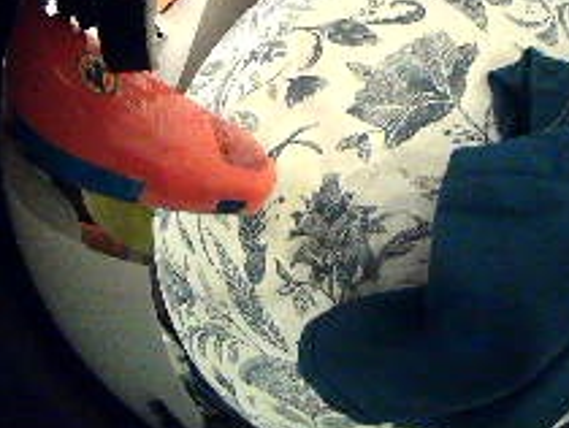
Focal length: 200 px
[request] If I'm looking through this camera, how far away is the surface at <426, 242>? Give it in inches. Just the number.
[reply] 4.5
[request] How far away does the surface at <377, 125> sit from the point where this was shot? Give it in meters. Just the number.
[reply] 0.126
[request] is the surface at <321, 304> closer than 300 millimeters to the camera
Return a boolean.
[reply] true
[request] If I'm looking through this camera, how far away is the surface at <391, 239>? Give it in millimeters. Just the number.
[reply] 127
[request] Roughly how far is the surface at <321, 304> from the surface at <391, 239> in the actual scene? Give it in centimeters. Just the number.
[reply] 7.3
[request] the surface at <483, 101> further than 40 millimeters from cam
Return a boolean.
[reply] true
